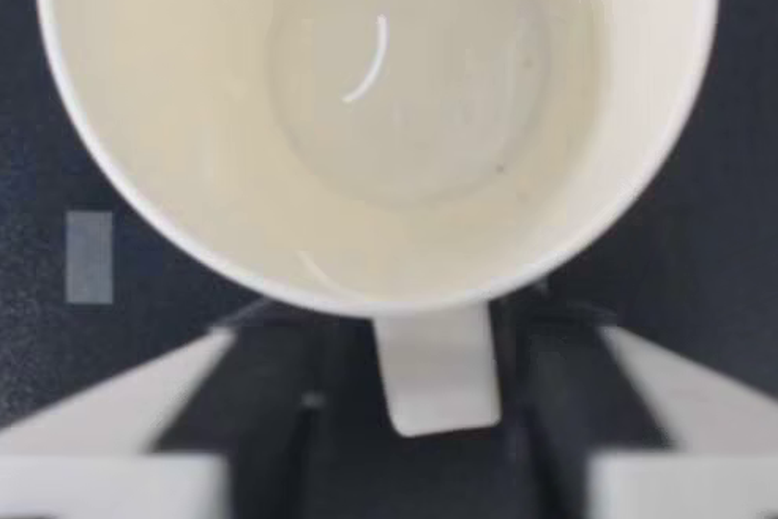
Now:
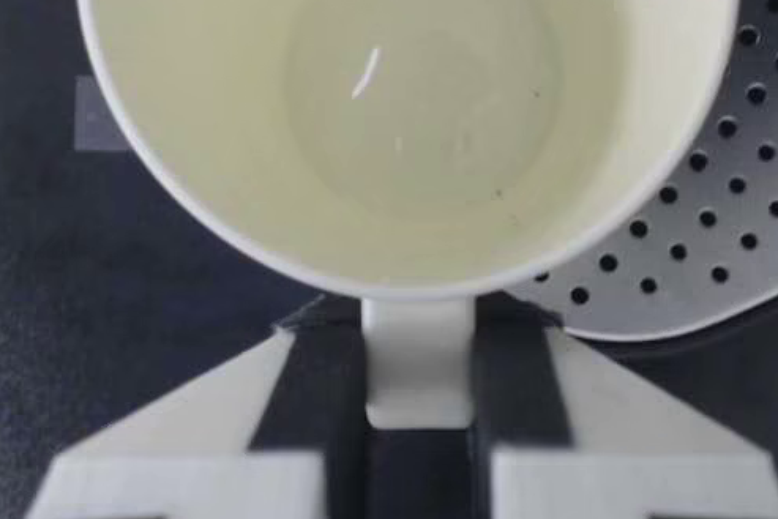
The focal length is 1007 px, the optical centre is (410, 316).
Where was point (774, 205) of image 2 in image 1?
out of view
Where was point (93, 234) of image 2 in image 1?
out of view
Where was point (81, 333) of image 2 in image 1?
out of view
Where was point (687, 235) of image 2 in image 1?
out of view
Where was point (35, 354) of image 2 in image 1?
out of view
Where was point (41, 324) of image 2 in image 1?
out of view
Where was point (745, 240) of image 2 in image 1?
out of view
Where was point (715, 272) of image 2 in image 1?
out of view
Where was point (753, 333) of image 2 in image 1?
out of view
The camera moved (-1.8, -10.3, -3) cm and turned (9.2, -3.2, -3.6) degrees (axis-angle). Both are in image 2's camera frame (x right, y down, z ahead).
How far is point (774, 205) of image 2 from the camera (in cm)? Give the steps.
Match in image 1: out of view, so can't triangulate
Estimated depth ≈ 20.5 cm
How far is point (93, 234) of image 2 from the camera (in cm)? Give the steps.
Match in image 1: out of view, so can't triangulate
Estimated depth ≈ 25.0 cm
